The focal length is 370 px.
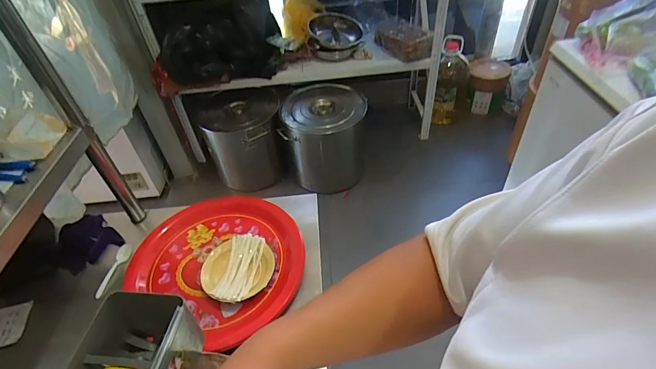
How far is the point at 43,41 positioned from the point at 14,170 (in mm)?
787

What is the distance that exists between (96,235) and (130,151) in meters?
1.099

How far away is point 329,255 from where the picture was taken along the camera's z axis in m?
2.035

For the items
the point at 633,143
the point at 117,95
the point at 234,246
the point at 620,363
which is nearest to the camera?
the point at 620,363

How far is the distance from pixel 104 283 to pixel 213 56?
3.571 feet

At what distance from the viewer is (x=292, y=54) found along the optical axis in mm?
1848

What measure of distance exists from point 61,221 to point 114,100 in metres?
0.700

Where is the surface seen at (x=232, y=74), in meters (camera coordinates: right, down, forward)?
(-0.439, -0.505, 1.694)

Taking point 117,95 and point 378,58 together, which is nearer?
point 117,95

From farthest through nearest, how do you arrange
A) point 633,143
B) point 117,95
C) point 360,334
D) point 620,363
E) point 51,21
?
point 117,95, point 51,21, point 360,334, point 633,143, point 620,363

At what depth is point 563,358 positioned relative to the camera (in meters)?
0.194

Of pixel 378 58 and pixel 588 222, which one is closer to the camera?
pixel 588 222

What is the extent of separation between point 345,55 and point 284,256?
1.494 m

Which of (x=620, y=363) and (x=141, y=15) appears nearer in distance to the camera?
(x=620, y=363)

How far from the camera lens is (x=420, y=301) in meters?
0.377

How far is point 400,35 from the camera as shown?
7.314ft

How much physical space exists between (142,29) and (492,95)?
7.258ft

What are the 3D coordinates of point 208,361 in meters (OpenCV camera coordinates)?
(-0.191, 0.283, 0.590)

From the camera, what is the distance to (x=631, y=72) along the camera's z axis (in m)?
1.272

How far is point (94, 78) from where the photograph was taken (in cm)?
135.6

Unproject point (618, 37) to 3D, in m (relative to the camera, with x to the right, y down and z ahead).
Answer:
(0.982, -0.498, 1.248)

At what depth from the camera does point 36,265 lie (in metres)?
0.807

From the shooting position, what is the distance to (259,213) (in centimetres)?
89.8
